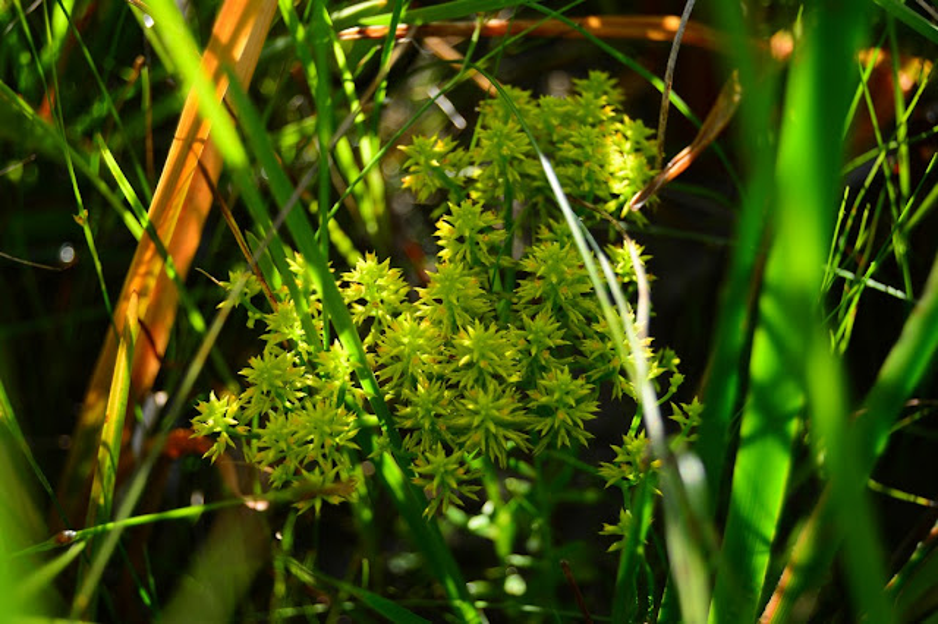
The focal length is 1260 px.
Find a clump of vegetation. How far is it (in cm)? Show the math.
Pixel: (462, 318)
Endpoints: (273, 485), (651, 147)
Size in pixels = √((651 - 273)² + (485 - 147)²) = 507 px
Actual size ≈ 10.2 cm
Distance = focal length × actual size / size in pixels = 1260 × 10.2 / 507 = 25.3 cm
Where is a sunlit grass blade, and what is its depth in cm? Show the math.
Pixel: (107, 451)
Endpoints: (81, 615), (134, 293)
Size in pixels = √((134 - 81)² + (615 - 293)²) = 326 px
Actual size ≈ 6.8 cm
Distance = focal length × actual size / size in pixels = 1260 × 6.8 / 326 = 26.3 cm
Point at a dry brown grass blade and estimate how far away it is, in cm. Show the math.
Pixel: (562, 30)
Endpoints: (339, 35), (711, 30)
Size in pixels = √((711 - 339)² + (35 - 30)²) = 372 px
Actual size ≈ 9.6 cm
Distance = focal length × actual size / size in pixels = 1260 × 9.6 / 372 = 32.5 cm
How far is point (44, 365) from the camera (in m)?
0.328
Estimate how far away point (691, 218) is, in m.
0.403
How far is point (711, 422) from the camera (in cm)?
22.1
